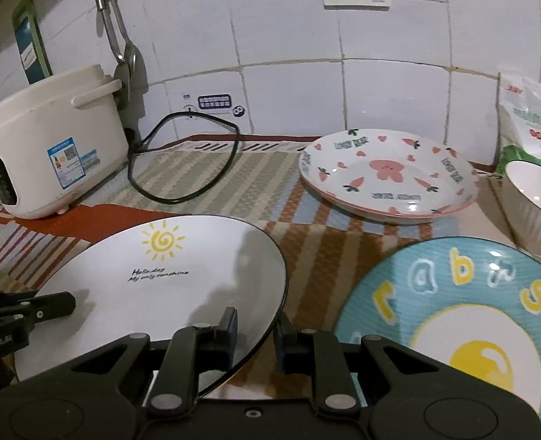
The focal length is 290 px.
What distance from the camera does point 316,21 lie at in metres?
0.334

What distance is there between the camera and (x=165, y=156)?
0.467 m

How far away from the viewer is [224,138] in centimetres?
47.8

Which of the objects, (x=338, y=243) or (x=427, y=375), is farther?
(x=338, y=243)

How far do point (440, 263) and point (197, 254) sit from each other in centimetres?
18.1

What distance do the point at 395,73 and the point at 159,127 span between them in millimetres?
422

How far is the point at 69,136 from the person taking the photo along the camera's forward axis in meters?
0.349

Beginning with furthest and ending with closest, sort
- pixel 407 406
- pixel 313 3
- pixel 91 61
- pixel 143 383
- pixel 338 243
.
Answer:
pixel 91 61, pixel 313 3, pixel 338 243, pixel 143 383, pixel 407 406

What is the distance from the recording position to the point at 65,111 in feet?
1.095

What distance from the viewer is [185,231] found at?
0.737 feet

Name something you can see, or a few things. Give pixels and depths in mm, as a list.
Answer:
- pink rabbit plate (387, 174): 326 mm
- blue egg plate (474, 332): 152 mm

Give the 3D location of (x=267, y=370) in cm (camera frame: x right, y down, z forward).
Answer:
(-0.1, 9.1, 16.4)

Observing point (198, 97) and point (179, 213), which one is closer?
point (179, 213)

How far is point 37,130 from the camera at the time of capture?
0.302m

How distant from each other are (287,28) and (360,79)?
0.404 feet

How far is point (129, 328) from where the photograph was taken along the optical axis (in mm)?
174

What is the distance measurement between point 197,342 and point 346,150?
0.333 meters

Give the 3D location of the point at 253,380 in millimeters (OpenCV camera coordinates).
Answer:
(-9, 96, 159)
